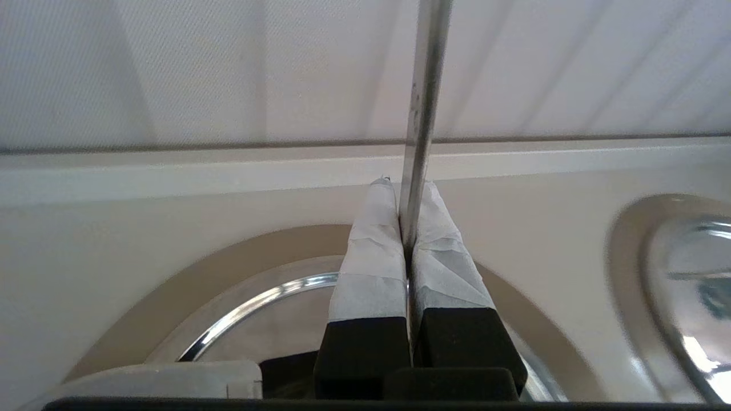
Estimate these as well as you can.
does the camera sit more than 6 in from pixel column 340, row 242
yes
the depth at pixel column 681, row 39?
approx. 31.5 cm
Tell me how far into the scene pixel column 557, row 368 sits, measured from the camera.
approx. 23.8 cm
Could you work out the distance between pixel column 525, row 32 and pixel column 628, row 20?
approx. 9.1 cm
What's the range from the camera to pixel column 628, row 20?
approx. 28.9 cm
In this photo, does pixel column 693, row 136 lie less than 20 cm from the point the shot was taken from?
no
